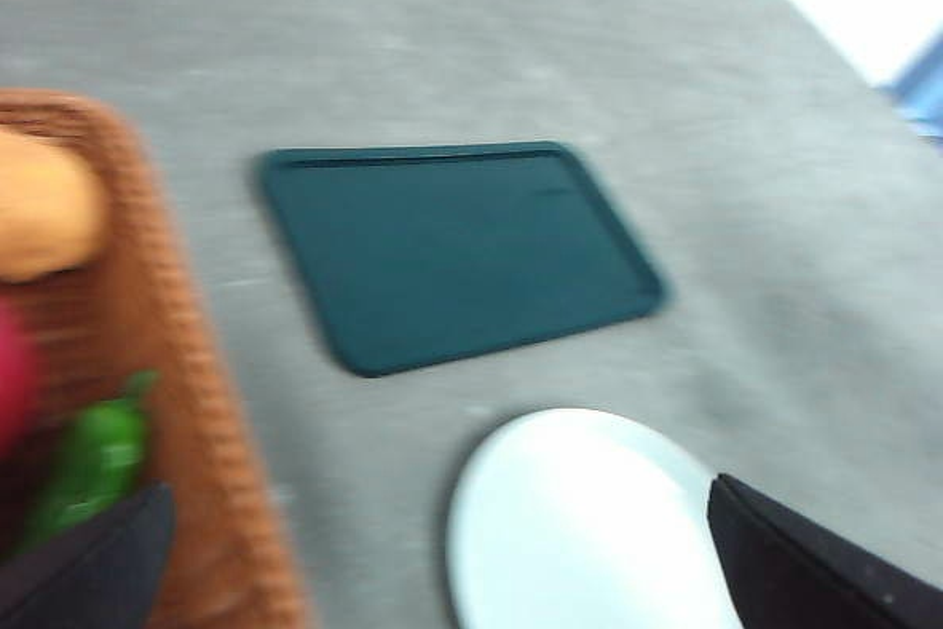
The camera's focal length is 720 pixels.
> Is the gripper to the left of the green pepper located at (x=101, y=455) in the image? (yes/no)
No.
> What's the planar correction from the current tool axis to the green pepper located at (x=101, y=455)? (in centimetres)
13.3 left / 7.4 down
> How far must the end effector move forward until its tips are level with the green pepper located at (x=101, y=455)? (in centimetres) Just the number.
13.9
